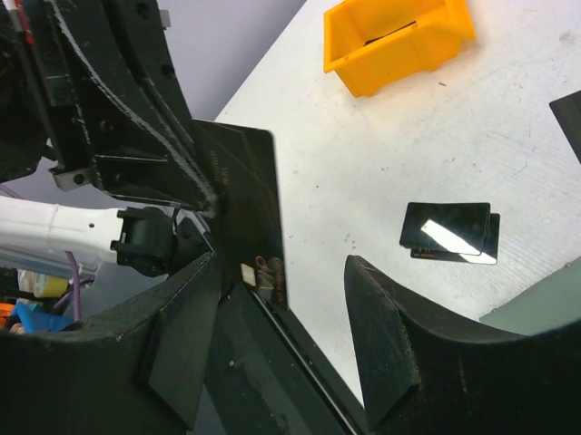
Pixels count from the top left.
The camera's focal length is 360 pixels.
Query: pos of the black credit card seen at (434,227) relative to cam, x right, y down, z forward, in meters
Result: (0.159, 0.012, 0.390)
